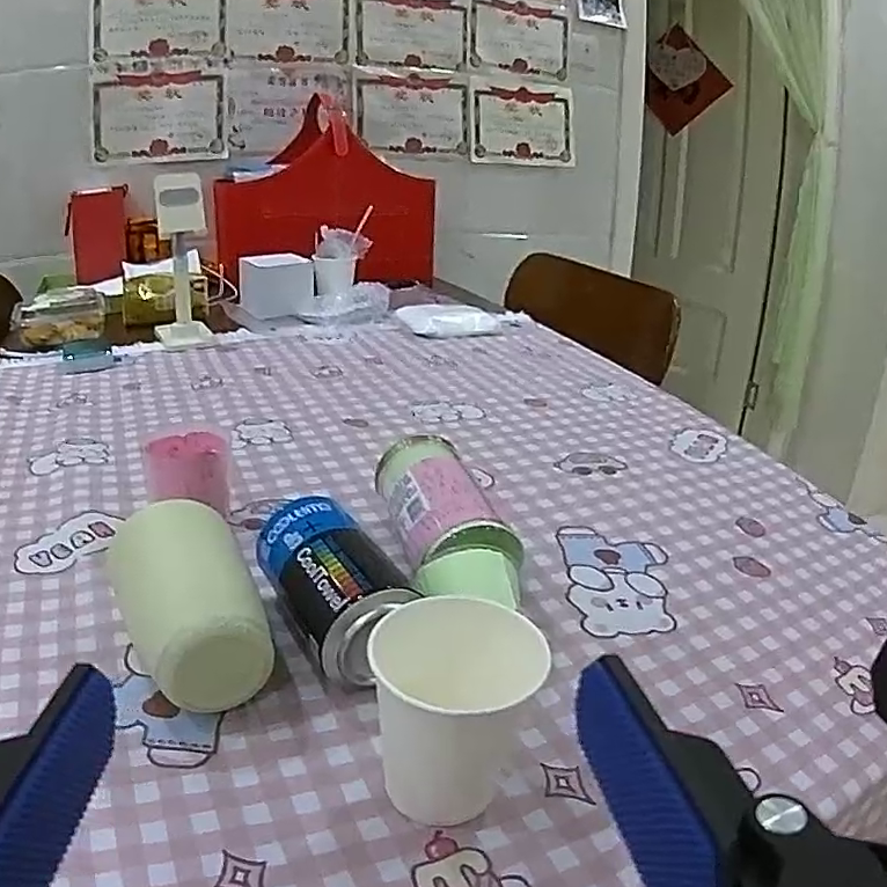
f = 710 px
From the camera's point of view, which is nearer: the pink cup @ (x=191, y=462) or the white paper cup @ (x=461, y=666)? The white paper cup is in front.
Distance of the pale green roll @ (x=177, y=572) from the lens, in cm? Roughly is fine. Close to 35 cm.
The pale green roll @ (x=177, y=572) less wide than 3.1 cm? No.
